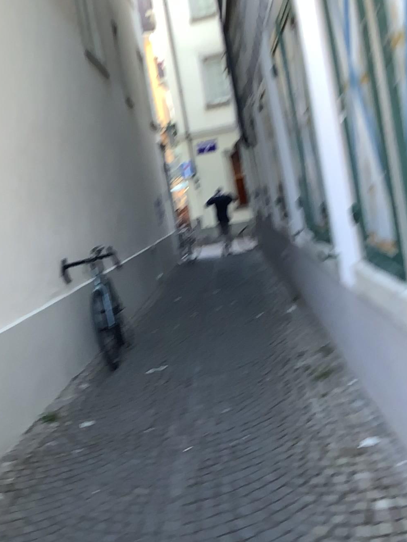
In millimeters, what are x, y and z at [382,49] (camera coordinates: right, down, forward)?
(550, -680, 2034)

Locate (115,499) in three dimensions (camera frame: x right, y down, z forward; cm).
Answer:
(-40, 103, 295)

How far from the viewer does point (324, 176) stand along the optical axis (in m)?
3.63

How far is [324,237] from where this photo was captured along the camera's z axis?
4142 millimetres

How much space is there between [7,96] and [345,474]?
3634mm

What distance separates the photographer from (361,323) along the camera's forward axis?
132 inches

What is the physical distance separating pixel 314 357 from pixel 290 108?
5.81ft

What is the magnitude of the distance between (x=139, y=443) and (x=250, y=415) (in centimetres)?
66

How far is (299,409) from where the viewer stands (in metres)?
3.72

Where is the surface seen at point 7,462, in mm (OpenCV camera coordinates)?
(-1065, 1038, 3510)

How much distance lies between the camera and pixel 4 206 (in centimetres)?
446

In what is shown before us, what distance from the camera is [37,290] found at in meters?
4.94

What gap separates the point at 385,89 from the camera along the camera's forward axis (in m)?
2.09

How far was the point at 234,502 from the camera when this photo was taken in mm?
2732

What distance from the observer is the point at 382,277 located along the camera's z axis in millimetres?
2609
